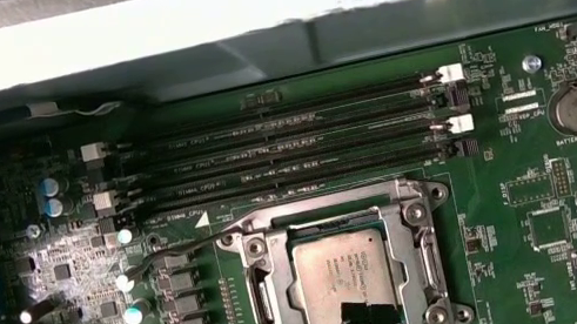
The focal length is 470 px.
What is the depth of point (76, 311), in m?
0.203
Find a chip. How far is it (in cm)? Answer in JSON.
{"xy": [342, 268], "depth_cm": 19.5}
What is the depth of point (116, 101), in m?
0.182
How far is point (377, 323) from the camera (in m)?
0.132
